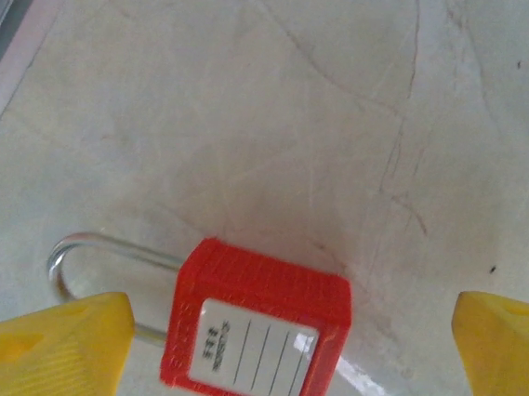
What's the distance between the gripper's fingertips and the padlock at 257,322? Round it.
The padlock at 257,322 is 1 cm away.

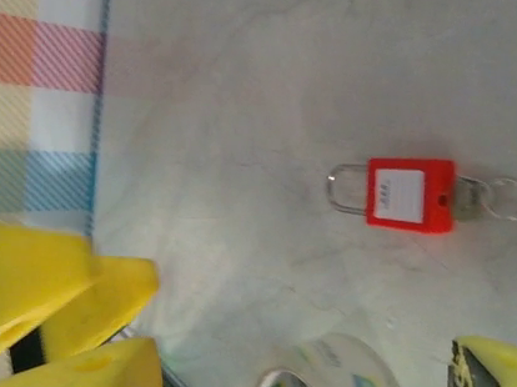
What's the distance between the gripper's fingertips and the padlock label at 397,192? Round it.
The padlock label at 397,192 is 18 cm away.

